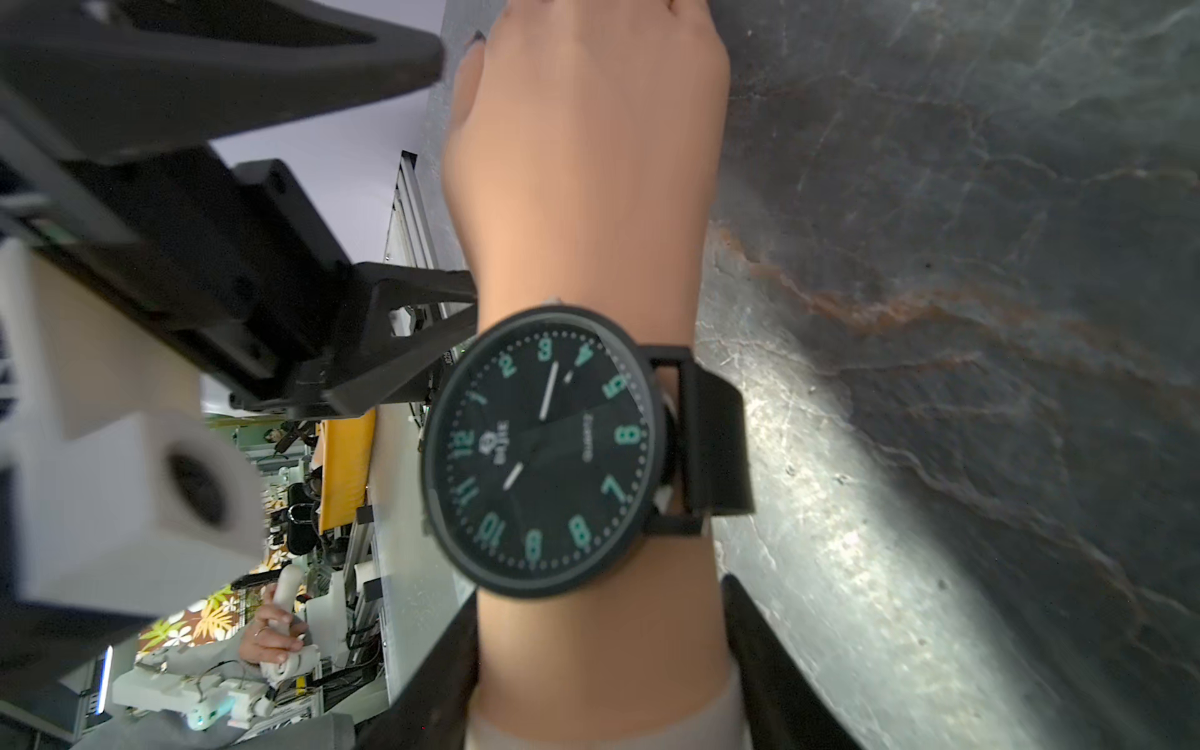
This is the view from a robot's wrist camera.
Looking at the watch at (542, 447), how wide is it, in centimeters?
Just about 5.8 centimeters.
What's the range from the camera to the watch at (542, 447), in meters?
Close to 0.073 meters.
